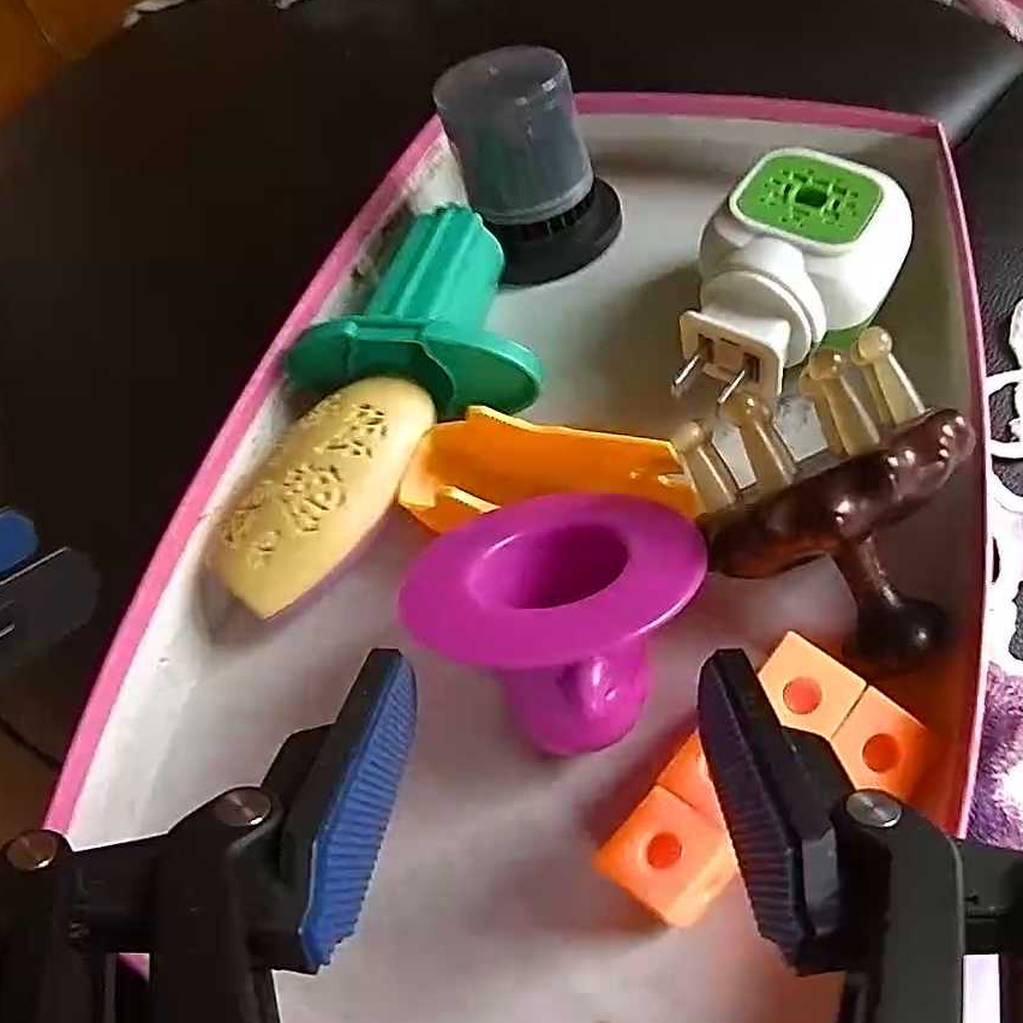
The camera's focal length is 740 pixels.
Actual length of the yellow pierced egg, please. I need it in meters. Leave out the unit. 0.073
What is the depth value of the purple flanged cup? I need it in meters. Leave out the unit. 0.149
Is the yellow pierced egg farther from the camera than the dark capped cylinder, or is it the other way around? dark capped cylinder
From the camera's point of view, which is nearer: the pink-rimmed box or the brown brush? brown brush
